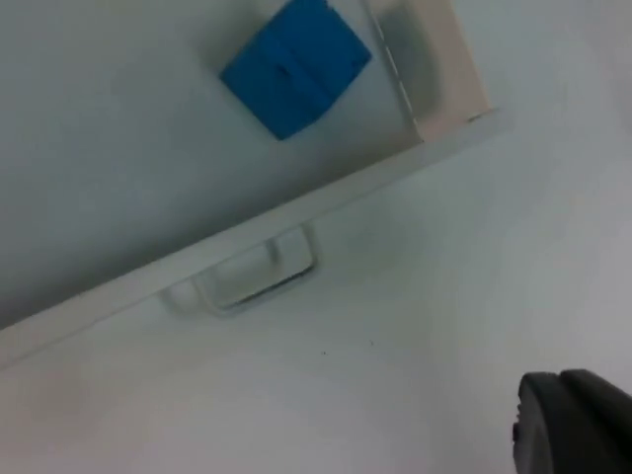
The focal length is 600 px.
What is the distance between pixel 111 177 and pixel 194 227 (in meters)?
0.048

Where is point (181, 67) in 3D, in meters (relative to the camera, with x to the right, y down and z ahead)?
(-0.078, -0.101, 0.341)

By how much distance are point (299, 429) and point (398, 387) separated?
6.6 centimetres

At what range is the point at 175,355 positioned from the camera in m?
0.304

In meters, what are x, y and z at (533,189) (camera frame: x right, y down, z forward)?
(0.151, -0.042, 0.432)

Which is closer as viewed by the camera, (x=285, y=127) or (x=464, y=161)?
(x=285, y=127)

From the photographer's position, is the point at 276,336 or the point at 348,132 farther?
the point at 348,132

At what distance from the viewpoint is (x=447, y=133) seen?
0.332m

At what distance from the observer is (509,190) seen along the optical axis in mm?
422

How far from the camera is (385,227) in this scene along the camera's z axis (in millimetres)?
375

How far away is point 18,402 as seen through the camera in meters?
0.272

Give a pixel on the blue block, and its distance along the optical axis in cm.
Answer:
(296, 68), 30.5 cm

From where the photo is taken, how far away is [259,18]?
369mm

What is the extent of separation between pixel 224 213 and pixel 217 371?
8.5 cm

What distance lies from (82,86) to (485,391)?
0.953 ft

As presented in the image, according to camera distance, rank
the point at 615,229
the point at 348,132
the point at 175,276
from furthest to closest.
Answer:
1. the point at 615,229
2. the point at 348,132
3. the point at 175,276

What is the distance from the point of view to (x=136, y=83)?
329mm

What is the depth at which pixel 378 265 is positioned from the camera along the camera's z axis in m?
0.367
